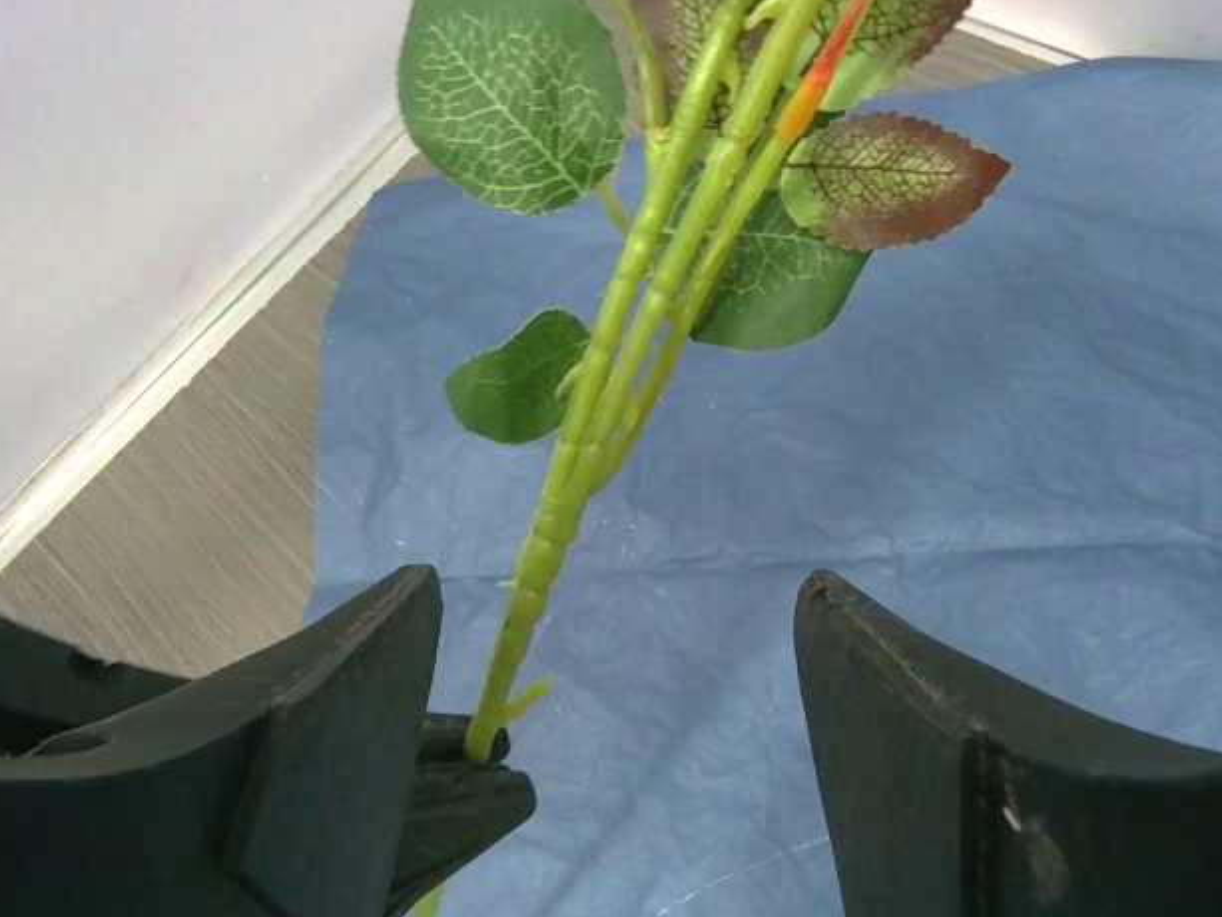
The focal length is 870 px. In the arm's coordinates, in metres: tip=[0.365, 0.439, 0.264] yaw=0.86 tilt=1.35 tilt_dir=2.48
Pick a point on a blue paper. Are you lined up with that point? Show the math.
Blue paper: pixel (1115, 441)
Spot straight below the gripper: (741, 779)
Offset right in the image ≈ 0.175 m
Offset up in the image ≈ 0.135 m
Image right, in the arm's axes = (cos(yaw), sin(yaw)) = (cos(0.86), sin(0.86)) = (0.652, 0.758)
Image up, in the arm's axes = (-sin(yaw), cos(yaw)) = (-0.758, 0.652)
Move = offset right * image right + offset up * image up = 0.175 * (0.652, 0.758) + 0.135 * (-0.758, 0.652) = (0.012, 0.221) m
Goal = tip + move = (0.365, 0.439) + (0.012, 0.221) = (0.377, 0.660) m
Length of the move = sqrt(0.012^2 + 0.221^2) = 0.221 m
Lined up (within 0.02 m)? 0.221 >= 0.02, so no
